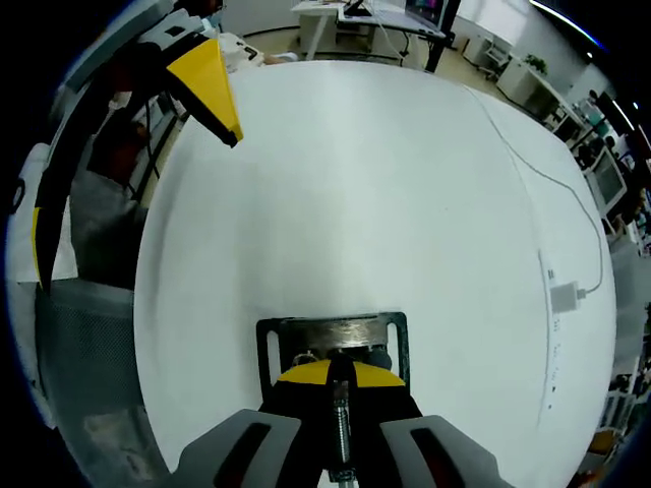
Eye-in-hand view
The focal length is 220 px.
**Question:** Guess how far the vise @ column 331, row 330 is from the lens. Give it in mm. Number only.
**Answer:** 144

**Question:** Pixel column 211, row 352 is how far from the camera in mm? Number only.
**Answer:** 172

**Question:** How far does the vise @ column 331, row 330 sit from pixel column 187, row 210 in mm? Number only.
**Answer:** 215

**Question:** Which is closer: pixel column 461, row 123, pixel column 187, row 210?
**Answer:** pixel column 187, row 210

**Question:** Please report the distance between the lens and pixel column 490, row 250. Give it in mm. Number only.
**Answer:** 215

